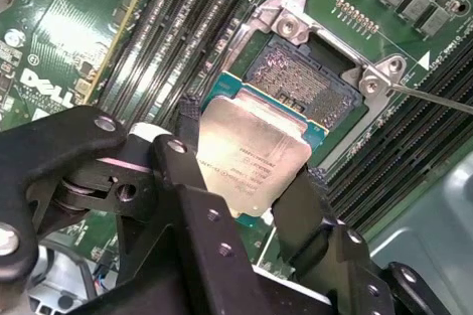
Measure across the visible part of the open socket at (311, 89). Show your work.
Actual span ≈ 5.1 cm
Edges: (257, 56), (350, 113)
Apparent span = √((350 - 257)² + (113 - 56)²) = 109 px
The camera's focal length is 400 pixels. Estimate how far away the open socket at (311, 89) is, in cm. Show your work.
Distance = focal length × actual span / apparent span = 400 × 5.1 / 109 = 18.7 cm
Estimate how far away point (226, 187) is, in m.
0.153
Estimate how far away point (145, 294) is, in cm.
6.8
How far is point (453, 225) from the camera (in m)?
0.188
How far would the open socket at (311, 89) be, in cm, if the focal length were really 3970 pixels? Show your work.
Distance = focal length × actual span / apparent span = 3970 × 5.1 / 109 = 185.8 cm
